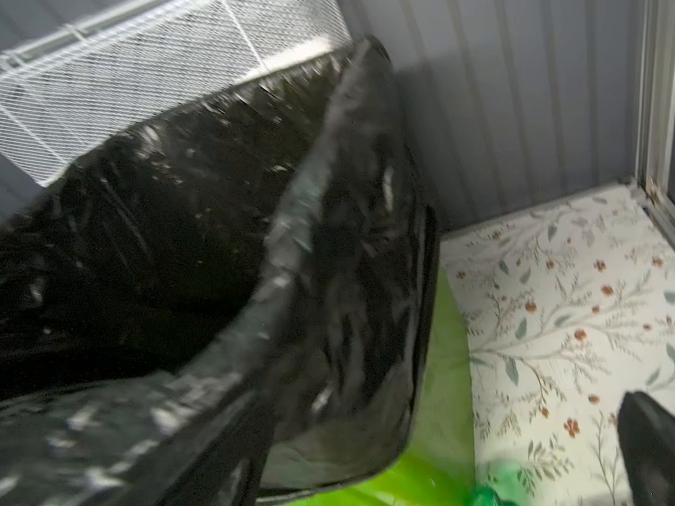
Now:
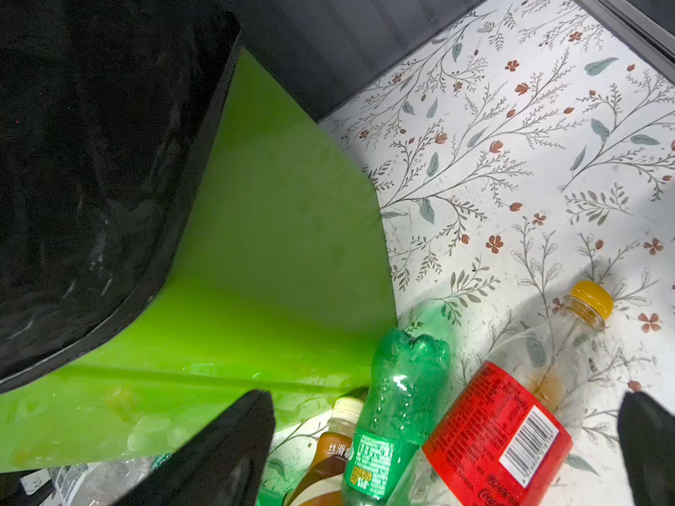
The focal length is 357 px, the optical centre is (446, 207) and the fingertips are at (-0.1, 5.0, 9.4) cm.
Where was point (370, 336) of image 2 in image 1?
[456, 480]
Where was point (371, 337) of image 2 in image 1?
[457, 482]
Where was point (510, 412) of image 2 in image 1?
out of view
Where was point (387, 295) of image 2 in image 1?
[469, 440]
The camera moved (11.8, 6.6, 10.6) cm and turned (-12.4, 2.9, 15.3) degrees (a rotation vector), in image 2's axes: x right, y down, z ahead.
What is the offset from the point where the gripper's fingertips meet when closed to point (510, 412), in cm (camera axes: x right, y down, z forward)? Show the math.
In image 1: out of view, so can't triangulate
Estimated depth ≈ 20.7 cm
Right of the camera ≈ 3.7 cm
Down from the camera ≈ 11.2 cm
From the fingertips = (right, down, depth) - fingertips = (3.7, 11.2, 20.7) - (-0.1, 5.0, 9.4) = (3.8, 6.2, 11.3) cm
Between the fingers? no
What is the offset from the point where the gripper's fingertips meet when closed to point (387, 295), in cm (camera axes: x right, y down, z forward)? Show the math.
In image 1: (469, 440)
Lens distortion: small
Corrected for the turn = (469, 440) rotated by (12.4, -2.9, -15.3) degrees = (494, 332)
Disparity in x = 494 - 387 = 107 px
Pixels from centre = 494 - 446 = 48 px
Depth = (focal length × move right - pixels from centre × move ahead) / disparity = (357 × 11.8 - 48 × 10.6) / 107 = (4212.6 - 508.8) / 107 = 3703.8 / 107 = 34.6 cm
Right of the camera ≈ -5.7 cm
Down from the camera ≈ 8.0 cm
From the fingertips = (right, down, depth) - fingertips = (-5.7, 8.0, 34.6) - (-0.1, 5.0, 9.4) = (-5.6, 3.0, 25.2) cm
Between the fingers? no
